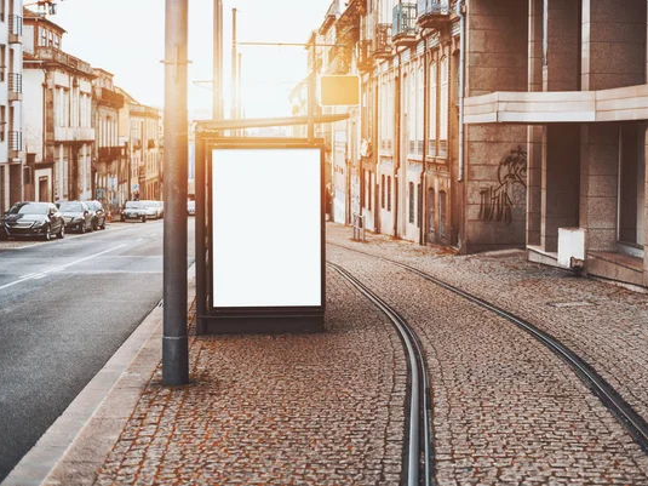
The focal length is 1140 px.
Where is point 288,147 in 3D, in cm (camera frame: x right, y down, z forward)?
(-40, -109, 1296)

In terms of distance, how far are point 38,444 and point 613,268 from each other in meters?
13.8

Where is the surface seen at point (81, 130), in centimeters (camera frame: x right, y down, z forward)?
(-1672, -778, 7867)

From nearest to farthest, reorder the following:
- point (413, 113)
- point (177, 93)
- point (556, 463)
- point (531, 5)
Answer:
point (556, 463), point (177, 93), point (531, 5), point (413, 113)

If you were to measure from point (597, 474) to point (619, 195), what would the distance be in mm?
14890

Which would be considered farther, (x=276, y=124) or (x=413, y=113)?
(x=413, y=113)

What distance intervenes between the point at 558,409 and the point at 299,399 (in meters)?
2.13

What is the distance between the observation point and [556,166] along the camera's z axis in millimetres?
24108

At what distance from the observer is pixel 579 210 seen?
77.3 feet

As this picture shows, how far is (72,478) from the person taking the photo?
706 centimetres

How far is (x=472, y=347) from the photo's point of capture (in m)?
12.5

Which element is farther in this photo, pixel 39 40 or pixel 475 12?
pixel 39 40

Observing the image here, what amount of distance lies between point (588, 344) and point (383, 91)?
3717 cm

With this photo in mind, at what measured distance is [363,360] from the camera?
1163cm

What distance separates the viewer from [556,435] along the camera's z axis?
26.7ft

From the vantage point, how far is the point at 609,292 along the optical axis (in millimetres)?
18362

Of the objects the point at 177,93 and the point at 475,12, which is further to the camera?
the point at 475,12

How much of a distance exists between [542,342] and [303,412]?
4.64m

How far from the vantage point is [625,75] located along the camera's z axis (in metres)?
20.9

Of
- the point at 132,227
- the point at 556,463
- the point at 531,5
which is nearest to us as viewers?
the point at 556,463

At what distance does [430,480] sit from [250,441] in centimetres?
156

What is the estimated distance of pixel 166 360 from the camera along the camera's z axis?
1011 centimetres

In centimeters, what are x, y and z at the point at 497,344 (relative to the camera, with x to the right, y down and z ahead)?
(193, 113, 1265)
